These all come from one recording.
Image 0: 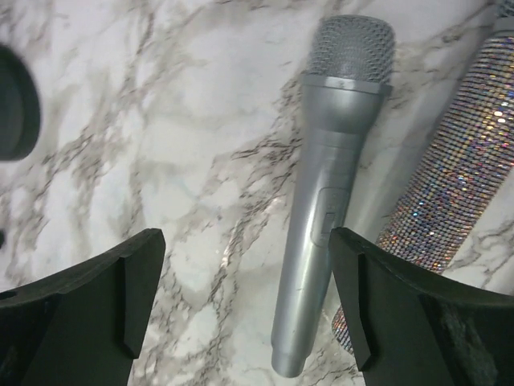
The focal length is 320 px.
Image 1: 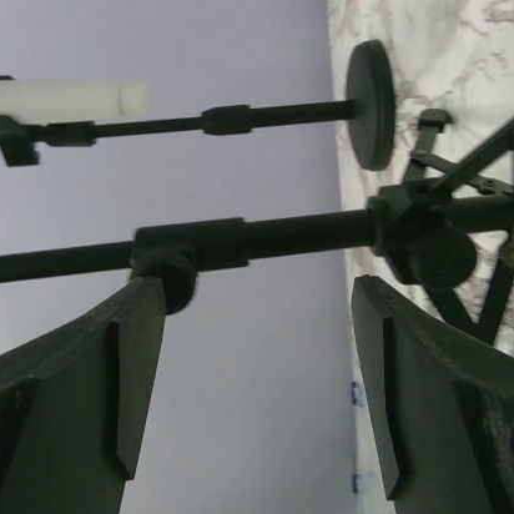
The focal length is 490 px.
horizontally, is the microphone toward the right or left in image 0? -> right
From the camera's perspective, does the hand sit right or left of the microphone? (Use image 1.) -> right
